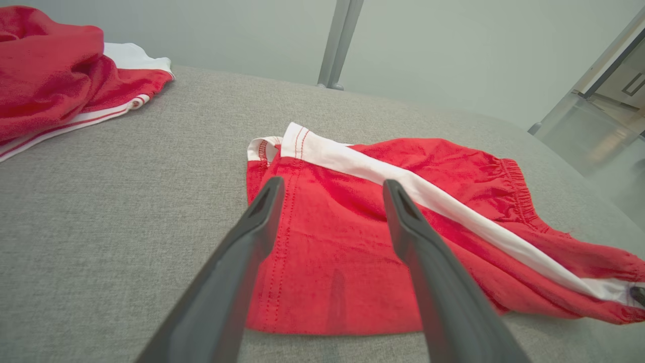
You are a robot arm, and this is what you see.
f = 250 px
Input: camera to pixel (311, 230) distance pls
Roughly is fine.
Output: 16 centimeters
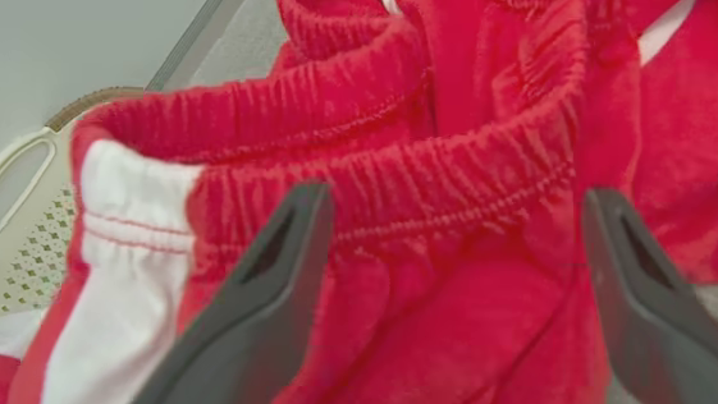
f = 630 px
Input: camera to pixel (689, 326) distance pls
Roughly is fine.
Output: 7 centimeters
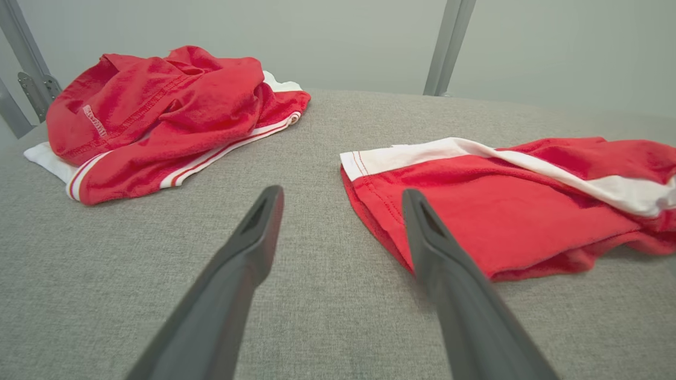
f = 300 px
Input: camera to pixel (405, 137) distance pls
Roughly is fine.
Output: 32 centimeters
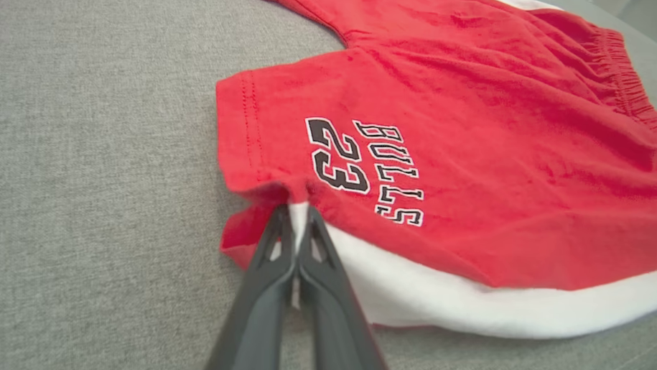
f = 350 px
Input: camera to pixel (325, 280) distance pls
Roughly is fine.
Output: 7 centimeters
